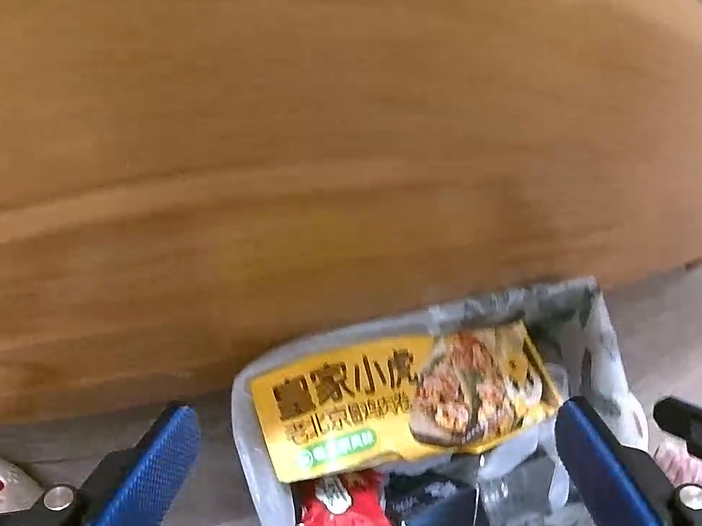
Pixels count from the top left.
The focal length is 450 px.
- Looking at the picture, what's the actual width of the yellow food packet at (371, 402)?
A) 0.035 metres
B) 0.017 metres
C) 0.072 metres
D) 0.009 metres
- C
- For this image, determine the depth of the red wrapper at (343, 516).
A) 0.332 metres
B) 0.119 metres
C) 0.236 metres
D) 0.167 metres
- C
